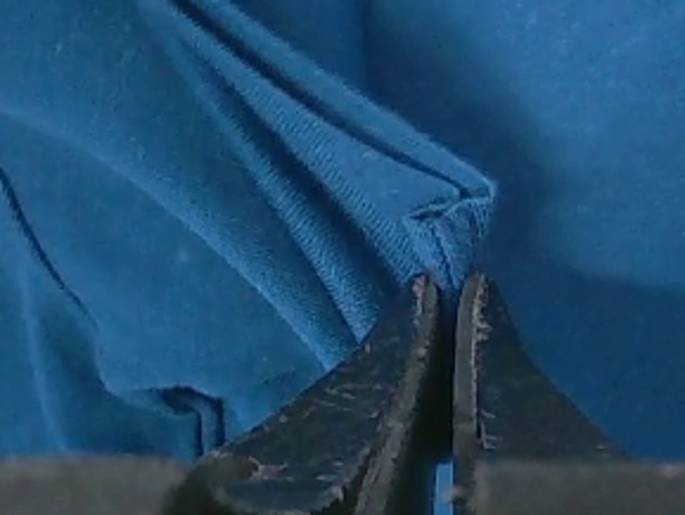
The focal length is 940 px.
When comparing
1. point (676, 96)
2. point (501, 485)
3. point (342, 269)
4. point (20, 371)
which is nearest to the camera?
point (501, 485)

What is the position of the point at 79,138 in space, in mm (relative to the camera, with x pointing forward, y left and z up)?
(183, 49, 23)

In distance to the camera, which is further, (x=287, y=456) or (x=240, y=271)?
(x=240, y=271)

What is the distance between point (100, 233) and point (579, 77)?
0.329ft

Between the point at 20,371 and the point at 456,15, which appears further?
the point at 20,371

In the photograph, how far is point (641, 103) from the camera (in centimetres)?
14.2

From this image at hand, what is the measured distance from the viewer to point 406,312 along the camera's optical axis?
0.127 metres

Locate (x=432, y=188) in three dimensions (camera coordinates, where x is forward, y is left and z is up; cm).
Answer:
(15.4, -1.5, 1.1)

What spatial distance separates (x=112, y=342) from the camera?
7.59 inches

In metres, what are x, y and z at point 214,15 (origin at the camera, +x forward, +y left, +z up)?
(0.163, 0.022, 0.042)

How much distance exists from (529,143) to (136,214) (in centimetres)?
8.0

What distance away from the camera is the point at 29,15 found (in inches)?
7.38

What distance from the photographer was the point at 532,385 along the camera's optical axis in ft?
0.321

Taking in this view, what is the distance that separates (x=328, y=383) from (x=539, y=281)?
0.063 metres

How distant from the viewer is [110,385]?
0.195 metres

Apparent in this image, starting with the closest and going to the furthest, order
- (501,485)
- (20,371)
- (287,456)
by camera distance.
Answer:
(501,485), (287,456), (20,371)

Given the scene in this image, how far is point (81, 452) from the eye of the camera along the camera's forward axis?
204mm

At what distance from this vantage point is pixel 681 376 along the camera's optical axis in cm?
14.7

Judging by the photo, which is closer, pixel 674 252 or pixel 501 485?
pixel 501 485

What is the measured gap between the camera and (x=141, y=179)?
0.582 feet

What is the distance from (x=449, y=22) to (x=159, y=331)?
0.082 m

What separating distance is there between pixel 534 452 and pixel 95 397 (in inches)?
5.43
